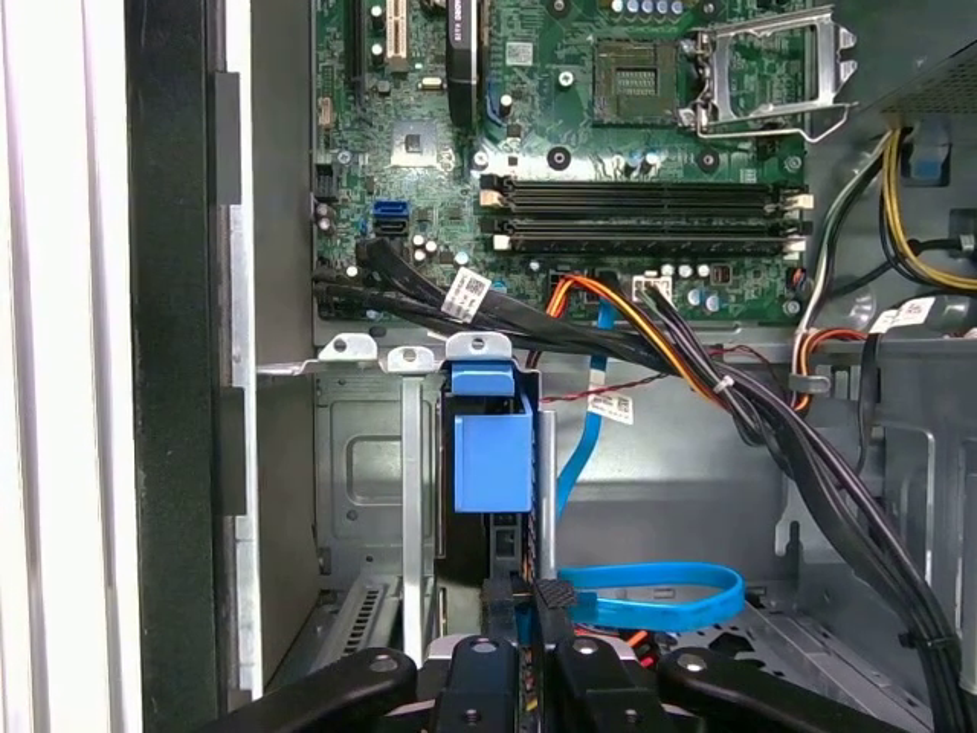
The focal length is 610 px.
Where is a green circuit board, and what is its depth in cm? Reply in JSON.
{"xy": [608, 115], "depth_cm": 30.0}
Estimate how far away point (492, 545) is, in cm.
16.7
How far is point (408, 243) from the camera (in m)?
0.296
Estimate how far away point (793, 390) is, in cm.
29.3
